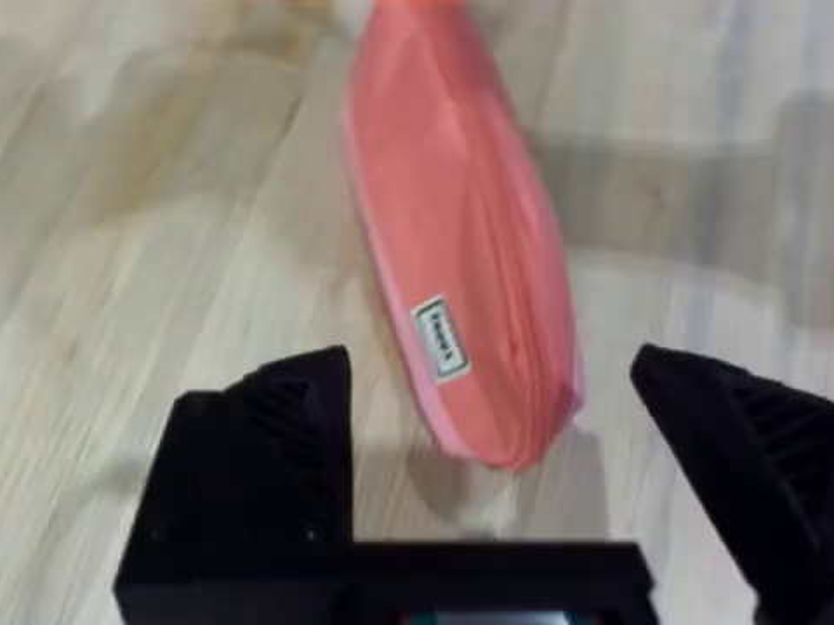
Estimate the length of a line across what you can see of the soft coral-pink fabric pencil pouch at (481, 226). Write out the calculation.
True size ≈ 8.8 cm
Edge pixels: (373, 255), (550, 208)
Size in the image = √((550 − 373)² + (255 − 208)²) = 183 px
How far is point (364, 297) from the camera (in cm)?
32.9
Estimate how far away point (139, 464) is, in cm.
30.0
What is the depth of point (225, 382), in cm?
31.2
